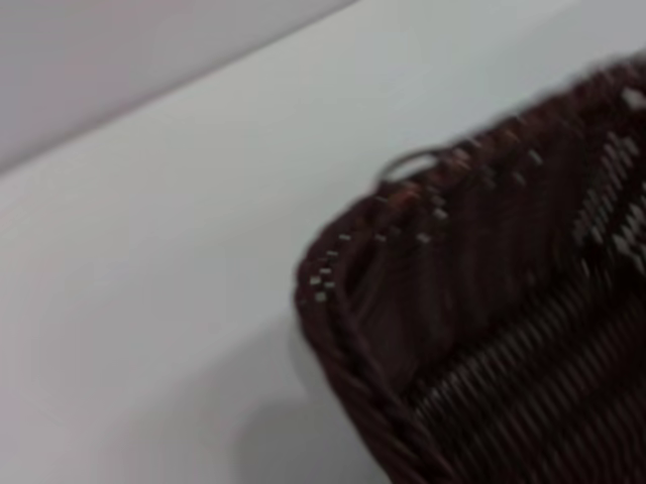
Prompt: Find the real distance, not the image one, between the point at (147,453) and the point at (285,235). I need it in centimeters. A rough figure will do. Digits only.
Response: 14

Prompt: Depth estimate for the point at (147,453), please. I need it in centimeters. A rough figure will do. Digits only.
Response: 31

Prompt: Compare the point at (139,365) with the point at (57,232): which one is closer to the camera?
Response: point at (139,365)

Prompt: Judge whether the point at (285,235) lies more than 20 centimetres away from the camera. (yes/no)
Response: Yes

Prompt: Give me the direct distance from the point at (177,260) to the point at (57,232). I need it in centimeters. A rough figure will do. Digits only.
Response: 9

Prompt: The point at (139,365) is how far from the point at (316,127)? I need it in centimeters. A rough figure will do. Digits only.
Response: 19

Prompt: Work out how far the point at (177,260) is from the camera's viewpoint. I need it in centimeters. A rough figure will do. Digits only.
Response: 37

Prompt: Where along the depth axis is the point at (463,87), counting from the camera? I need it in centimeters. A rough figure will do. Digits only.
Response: 42

